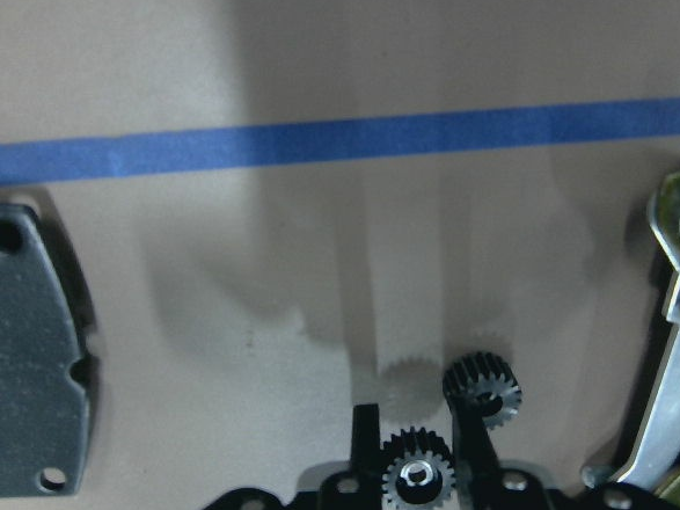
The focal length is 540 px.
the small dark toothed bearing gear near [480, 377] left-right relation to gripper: Right
